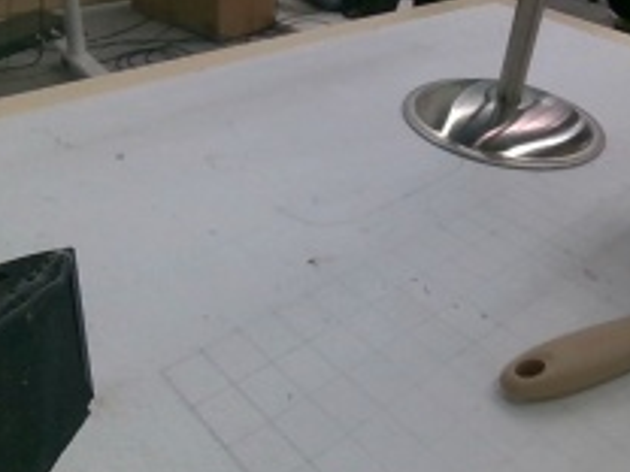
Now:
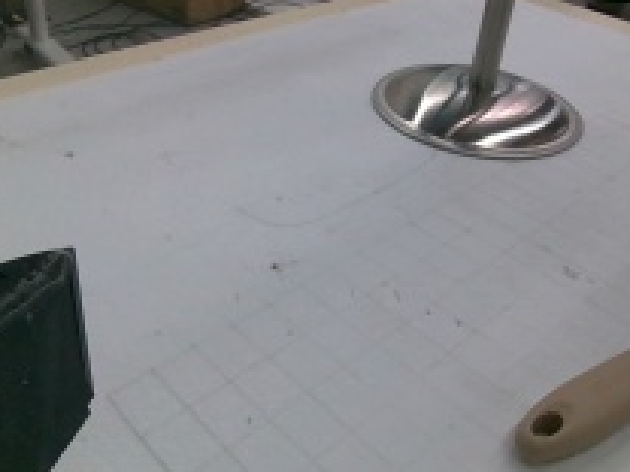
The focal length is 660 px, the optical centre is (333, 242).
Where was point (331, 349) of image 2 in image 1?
[365, 336]
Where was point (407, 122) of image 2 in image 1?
[436, 132]
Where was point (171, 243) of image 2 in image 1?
[215, 238]
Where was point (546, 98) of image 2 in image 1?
[571, 112]
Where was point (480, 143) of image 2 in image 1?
[505, 153]
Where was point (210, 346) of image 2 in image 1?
[253, 330]
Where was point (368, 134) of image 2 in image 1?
[399, 143]
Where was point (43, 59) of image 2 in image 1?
[79, 71]
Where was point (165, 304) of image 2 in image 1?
[211, 292]
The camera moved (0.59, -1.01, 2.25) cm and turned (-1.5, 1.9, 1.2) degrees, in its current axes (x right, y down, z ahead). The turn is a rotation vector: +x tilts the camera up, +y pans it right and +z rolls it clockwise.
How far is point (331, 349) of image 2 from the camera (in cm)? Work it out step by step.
Same point in image 1: (365, 336)
Lens distortion: small
Corrected for the turn = (365, 336) rotated by (1.5, -1.9, -1.2) degrees = (345, 318)
Disparity in y = 318 - 349 = -31 px
Pixels from centre = 318 - 242 = 76 px
Depth = (focal length · move down - pixels from centre · move ahead) / disparity = (660 · (-1.01) - 76 · 2.25) / (-31) = (-666.6 - 171) / (-31) = -837.6 / (-31) = 27.0 cm
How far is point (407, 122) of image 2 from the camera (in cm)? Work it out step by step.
Same point in image 1: (436, 132)
Lens distortion: small
Corrected for the turn = (436, 132) rotated by (1.5, -1.9, -1.2) degrees = (412, 113)
Disparity in y = 113 - 122 = -9 px, too small to triangulate
Estimated depth ≈ 44.3 cm
